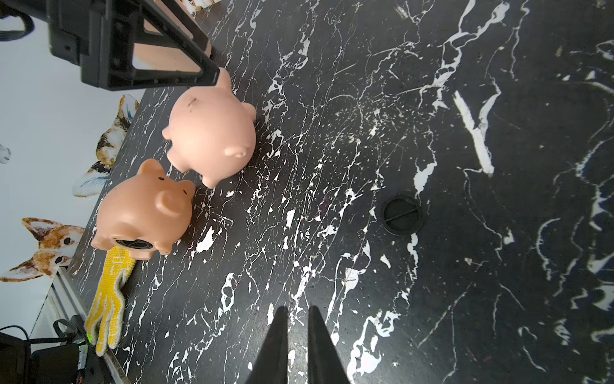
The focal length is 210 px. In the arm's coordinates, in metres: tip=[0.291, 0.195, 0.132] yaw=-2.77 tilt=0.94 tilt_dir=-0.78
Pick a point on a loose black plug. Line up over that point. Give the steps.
Loose black plug: at (403, 214)
Spot straight below the gripper: (365, 300)
Gap right in the picture ≈ 0.042 m
Gap up in the picture ≈ 0.067 m
Picture right, in the arm's axes = (cos(yaw), sin(yaw)) = (cos(-2.77), sin(-2.77)) = (-0.932, -0.363)
Picture up, in the arm's axes = (-sin(yaw), cos(yaw)) = (0.363, -0.932)
Move = gap right × picture right + gap up × picture up = 0.042 × (-0.932, -0.363) + 0.067 × (0.363, -0.932) = (-0.015, -0.078) m
New position = tip + move = (0.291, 0.195) + (-0.015, -0.078) = (0.276, 0.117) m
Length of the move = √((-0.015)² + (-0.078)²) = 0.079 m
Lined up before moving (within 0.02 m)? 0.079 ≥ 0.02, so no
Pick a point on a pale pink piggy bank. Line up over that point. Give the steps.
Pale pink piggy bank: at (213, 133)
Spot straight below the gripper: (365, 300)
Gap right in the picture ≈ -0.137 m
Gap up in the picture ≈ 0.163 m
Picture right, in the arm's axes = (cos(yaw), sin(yaw)) = (cos(-2.77), sin(-2.77)) = (-0.932, -0.363)
Picture up, in the arm's axes = (-sin(yaw), cos(yaw)) = (0.363, -0.932)
Move = gap right × picture right + gap up × picture up = -0.137 × (-0.932, -0.363) + 0.163 × (0.363, -0.932) = (0.187, -0.102) m
New position = tip + move = (0.291, 0.195) + (0.187, -0.102) = (0.478, 0.093) m
Length of the move = √(0.187² + (-0.102)²) = 0.213 m
Lined up before moving (within 0.02 m)? 0.213 ≥ 0.02, so no
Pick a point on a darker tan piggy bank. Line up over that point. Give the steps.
Darker tan piggy bank: at (146, 213)
Spot straight below the gripper: (365, 300)
Gap right in the picture ≈ -0.247 m
Gap up in the picture ≈ 0.089 m
Picture right, in the arm's axes = (cos(yaw), sin(yaw)) = (cos(-2.77), sin(-2.77)) = (-0.932, -0.363)
Picture up, in the arm's axes = (-sin(yaw), cos(yaw)) = (0.363, -0.932)
Move = gap right × picture right + gap up × picture up = -0.247 × (-0.932, -0.363) + 0.089 × (0.363, -0.932) = (0.263, 0.007) m
New position = tip + move = (0.291, 0.195) + (0.263, 0.007) = (0.554, 0.202) m
Length of the move = √(0.263² + 0.007²) = 0.263 m
Lined up before moving (within 0.02 m)? 0.263 ≥ 0.02, so no
